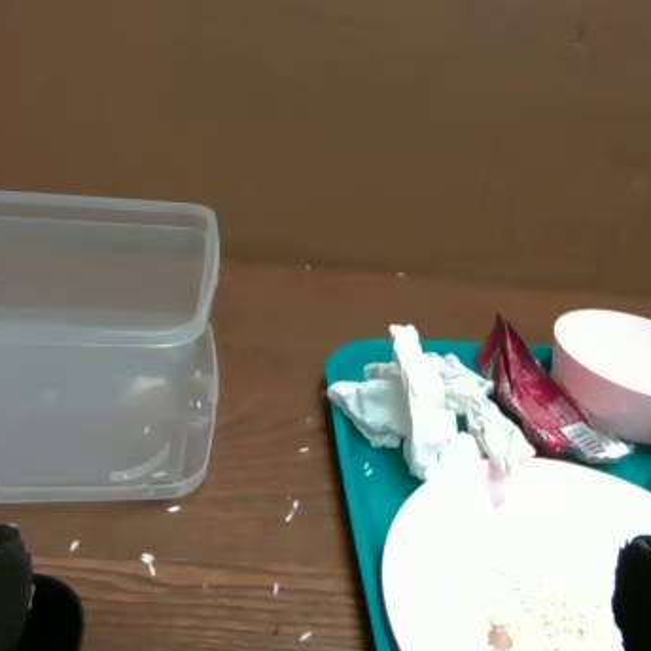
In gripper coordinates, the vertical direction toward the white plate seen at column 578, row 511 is down.
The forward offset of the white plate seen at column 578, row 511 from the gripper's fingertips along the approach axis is 7.1 inches.
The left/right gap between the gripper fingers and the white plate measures 5.2 inches to the right.
